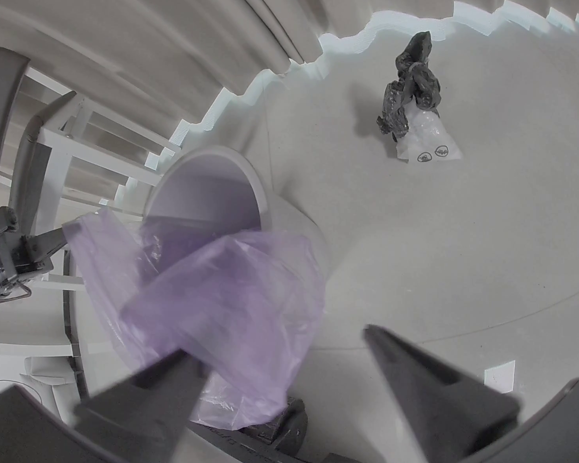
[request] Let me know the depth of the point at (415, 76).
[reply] 18.3 centimeters.
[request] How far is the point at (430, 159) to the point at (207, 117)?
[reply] 71.8 centimeters.
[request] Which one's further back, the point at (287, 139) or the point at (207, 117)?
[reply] The point at (207, 117).
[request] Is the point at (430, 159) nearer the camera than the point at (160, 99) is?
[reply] Yep.
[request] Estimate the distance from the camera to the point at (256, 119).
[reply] 52.7 centimeters.
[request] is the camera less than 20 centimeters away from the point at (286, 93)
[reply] Nope.
